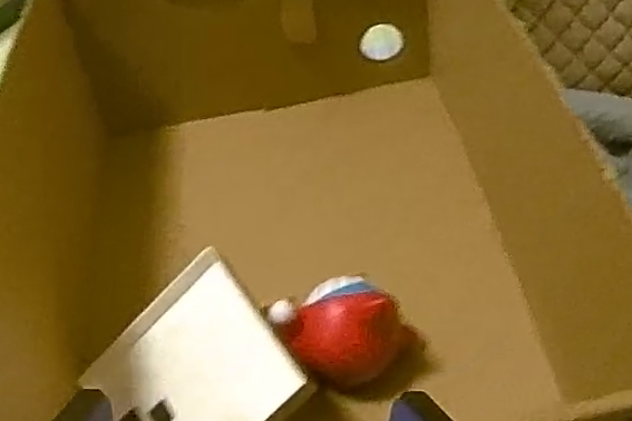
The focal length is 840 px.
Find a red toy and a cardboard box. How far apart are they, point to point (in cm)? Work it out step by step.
Red toy: at (349, 331), depth ≈ 32.5 cm
Cardboard box: at (187, 99), depth ≈ 50.5 cm
Gap in the image plane ≈ 13.8 cm
Depth gap = 50.5 - 32.5 = 18.0 cm
Total distance = √(gap in the image plane² + depth gap²) = √(13.8² + 18.0²) = 22.7 cm
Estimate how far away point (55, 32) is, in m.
0.436
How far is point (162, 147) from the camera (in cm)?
50.2
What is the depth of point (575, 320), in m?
0.298
